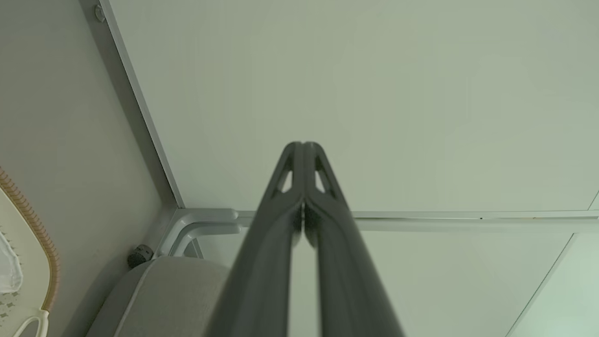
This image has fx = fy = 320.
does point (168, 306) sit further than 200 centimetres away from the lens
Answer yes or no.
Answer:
no
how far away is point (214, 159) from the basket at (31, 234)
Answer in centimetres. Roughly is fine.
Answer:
~46 centimetres
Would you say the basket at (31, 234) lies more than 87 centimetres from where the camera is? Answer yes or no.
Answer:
no
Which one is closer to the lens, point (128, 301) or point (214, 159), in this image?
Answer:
Point (128, 301) sits closer.
